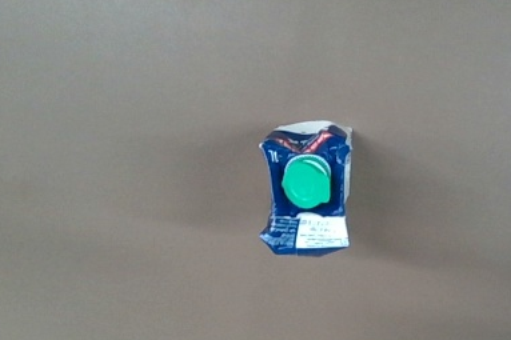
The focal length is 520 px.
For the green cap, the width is 32mm.
